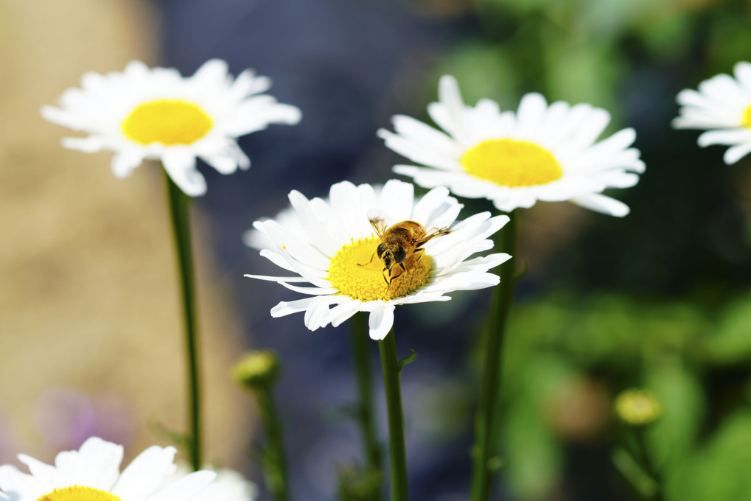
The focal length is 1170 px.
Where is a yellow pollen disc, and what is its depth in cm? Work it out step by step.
Position in the image: (511, 163)
Edges: (462, 158), (562, 169)
Size in the image = √((562 − 462)² + (169 − 158)²) = 101 px
Physical size ≈ 2.2 cm
Distance from the camera = focal length × physical size / size in the image = 1170 × 2.2 / 101 = 25.5 cm
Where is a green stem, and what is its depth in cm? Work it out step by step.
Position in the image: (187, 309)
Edges: (166, 174), (198, 467)
Size in the image = √((198 − 166)² + (467 − 174)²) = 295 px
Physical size ≈ 6.4 cm
Distance from the camera = focal length × physical size / size in the image = 1170 × 6.4 / 295 = 25.4 cm
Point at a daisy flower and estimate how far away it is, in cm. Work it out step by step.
Position in the image: (517, 152)
Edges: (378, 133), (643, 167)
Size in the image = √((643 − 378)² + (167 − 133)²) = 267 px
Physical size ≈ 5.9 cm
Distance from the camera = focal length × physical size / size in the image = 1170 × 5.9 / 267 = 25.9 cm
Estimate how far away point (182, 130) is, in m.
0.272
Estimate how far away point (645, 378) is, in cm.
37.5
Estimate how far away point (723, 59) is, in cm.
37.5
